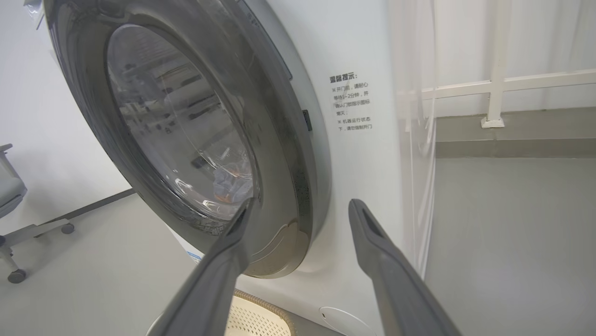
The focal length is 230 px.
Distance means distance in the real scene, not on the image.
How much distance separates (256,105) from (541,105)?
103.8 centimetres

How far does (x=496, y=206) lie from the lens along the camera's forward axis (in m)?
0.592

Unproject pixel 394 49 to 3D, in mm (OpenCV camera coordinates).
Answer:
(60, -73, 143)

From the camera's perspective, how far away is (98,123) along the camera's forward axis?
37.3 cm

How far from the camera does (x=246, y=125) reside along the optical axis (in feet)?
0.562

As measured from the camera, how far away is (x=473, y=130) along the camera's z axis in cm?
79.3

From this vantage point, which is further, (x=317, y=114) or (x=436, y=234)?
(x=436, y=234)

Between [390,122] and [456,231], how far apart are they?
0.548m

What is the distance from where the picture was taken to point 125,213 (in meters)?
1.235

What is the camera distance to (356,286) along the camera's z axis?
0.884 feet

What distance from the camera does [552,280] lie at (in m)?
0.402

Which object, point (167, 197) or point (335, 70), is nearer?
point (335, 70)

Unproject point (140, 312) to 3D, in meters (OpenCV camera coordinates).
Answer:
(-0.419, 0.390, 0.590)

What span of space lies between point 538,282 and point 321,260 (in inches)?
17.80

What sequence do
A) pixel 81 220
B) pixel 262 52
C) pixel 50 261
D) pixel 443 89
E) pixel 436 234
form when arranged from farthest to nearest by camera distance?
1. pixel 81 220
2. pixel 50 261
3. pixel 443 89
4. pixel 436 234
5. pixel 262 52

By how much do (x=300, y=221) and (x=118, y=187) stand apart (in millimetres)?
1762

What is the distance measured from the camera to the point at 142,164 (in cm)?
41.5

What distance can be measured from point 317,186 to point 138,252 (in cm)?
96.7

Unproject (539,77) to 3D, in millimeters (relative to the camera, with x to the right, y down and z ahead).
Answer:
(755, -275, 689)

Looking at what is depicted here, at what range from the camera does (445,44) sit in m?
0.740

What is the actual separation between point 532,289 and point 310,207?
0.513m

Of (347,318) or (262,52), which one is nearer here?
(262,52)

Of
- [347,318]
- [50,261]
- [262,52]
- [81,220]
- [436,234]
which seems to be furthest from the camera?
[81,220]
